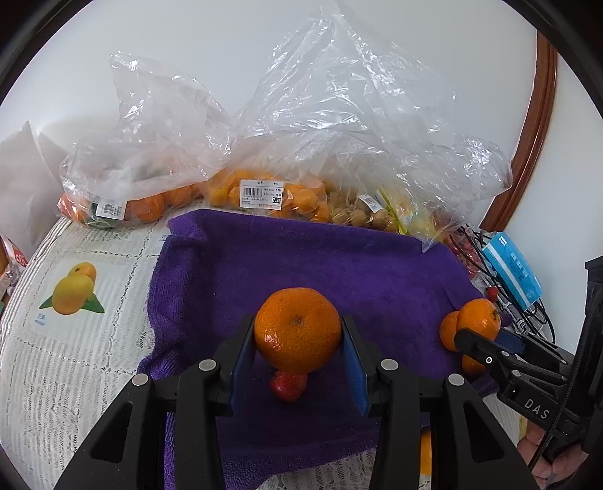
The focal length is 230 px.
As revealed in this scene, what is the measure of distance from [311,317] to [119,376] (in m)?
0.147

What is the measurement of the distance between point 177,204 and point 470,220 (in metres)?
0.717

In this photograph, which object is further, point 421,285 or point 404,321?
point 421,285

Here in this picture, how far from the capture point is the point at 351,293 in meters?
0.229

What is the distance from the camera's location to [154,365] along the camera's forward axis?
0.336 feet

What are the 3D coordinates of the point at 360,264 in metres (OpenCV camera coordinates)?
(0.074, 0.004, 0.265)

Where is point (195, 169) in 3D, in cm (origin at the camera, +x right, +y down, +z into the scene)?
(-8.1, -7.3, 16.0)

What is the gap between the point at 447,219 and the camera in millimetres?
229

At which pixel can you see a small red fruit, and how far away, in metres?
[288, 385], 0.126 metres

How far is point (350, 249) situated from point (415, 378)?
208mm

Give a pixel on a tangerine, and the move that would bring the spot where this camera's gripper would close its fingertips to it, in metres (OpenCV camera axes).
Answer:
(298, 339), offset (0.001, -0.001, -0.034)

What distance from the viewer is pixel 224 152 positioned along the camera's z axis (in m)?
0.165

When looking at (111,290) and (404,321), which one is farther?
(404,321)

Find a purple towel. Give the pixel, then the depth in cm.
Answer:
[302,260], 24.4 cm

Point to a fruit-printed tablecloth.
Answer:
[75, 339]

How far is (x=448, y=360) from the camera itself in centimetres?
18.5

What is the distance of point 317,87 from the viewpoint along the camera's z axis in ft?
0.416

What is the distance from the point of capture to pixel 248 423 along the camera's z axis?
11.8 cm

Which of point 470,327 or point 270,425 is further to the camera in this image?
point 470,327

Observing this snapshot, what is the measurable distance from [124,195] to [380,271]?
0.306 metres

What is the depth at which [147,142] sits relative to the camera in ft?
0.500
